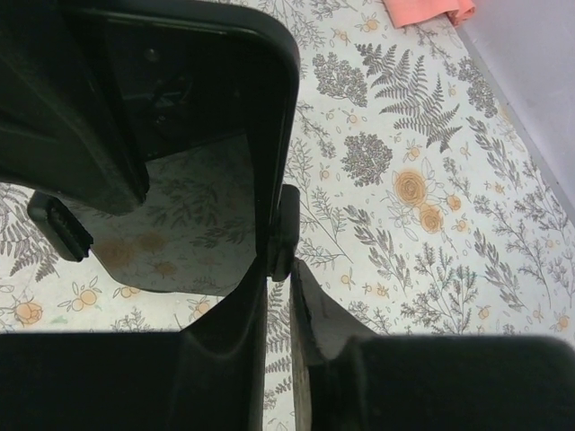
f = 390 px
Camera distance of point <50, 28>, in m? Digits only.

0.061

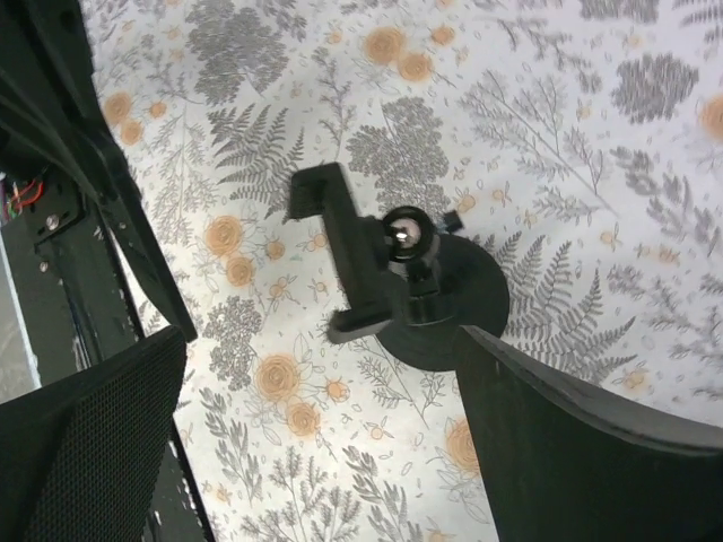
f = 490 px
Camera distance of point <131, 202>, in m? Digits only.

0.231

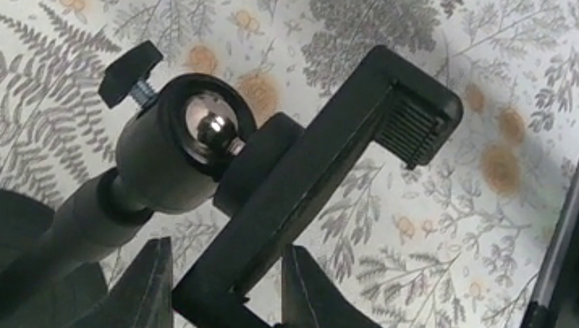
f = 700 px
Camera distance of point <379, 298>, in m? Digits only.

0.430

